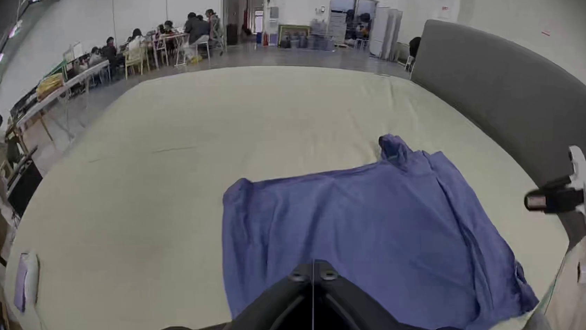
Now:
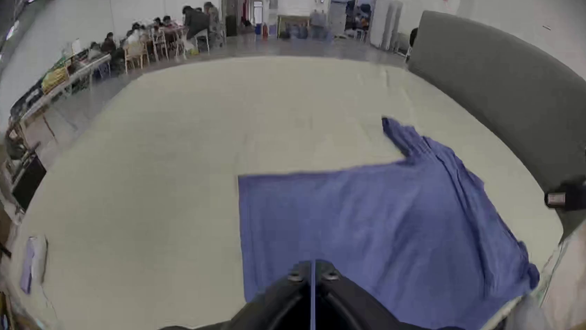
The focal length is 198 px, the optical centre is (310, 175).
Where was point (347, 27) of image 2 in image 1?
[348, 36]
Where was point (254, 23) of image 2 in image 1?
[254, 32]
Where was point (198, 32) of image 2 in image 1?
[199, 39]
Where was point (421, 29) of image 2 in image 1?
[424, 38]
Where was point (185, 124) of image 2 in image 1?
[180, 136]
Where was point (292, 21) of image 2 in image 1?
[292, 30]
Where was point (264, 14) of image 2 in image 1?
[264, 23]
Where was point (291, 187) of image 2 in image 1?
[294, 210]
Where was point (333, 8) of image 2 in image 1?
[333, 17]
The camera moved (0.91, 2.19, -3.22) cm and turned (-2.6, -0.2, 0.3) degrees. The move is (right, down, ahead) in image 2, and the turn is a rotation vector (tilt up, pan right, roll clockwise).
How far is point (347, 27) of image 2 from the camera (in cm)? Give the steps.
Match in image 1: (348, 36)
Lens distortion: too large to triangulate
Depth by eye ≈ 609.5 cm
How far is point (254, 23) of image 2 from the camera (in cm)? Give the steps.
Match in image 1: (254, 32)
Lens distortion: too large to triangulate
Depth by eye ≈ 539.8 cm
